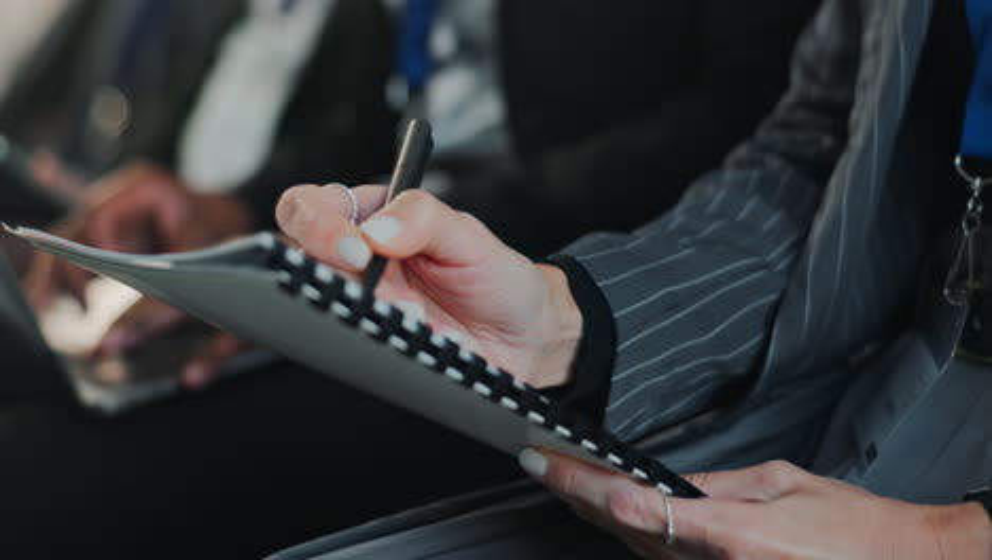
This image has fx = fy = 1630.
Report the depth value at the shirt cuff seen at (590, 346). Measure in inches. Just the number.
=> 29.1
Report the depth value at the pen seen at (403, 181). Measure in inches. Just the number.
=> 26.5
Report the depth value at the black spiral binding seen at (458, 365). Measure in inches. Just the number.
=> 23.6
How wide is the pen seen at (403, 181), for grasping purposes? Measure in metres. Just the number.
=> 0.011
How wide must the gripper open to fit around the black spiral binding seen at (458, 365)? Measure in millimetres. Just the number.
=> 11
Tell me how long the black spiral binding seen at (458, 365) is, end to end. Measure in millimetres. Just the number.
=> 179
